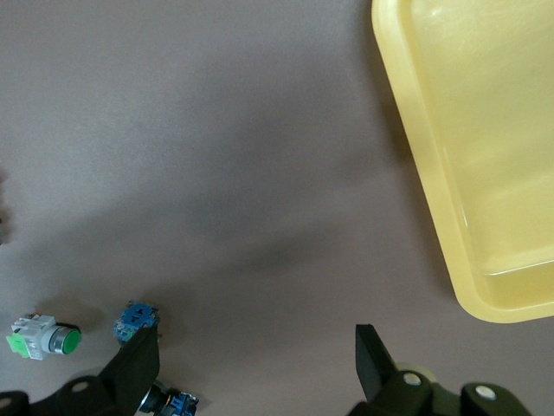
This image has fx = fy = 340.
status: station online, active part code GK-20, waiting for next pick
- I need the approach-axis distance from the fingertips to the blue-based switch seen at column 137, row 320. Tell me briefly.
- 15.7 cm forward.
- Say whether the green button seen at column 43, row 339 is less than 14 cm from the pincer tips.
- no
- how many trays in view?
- one
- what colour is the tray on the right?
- yellow
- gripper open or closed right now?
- The gripper is open.
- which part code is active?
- The active part code is GK-20.
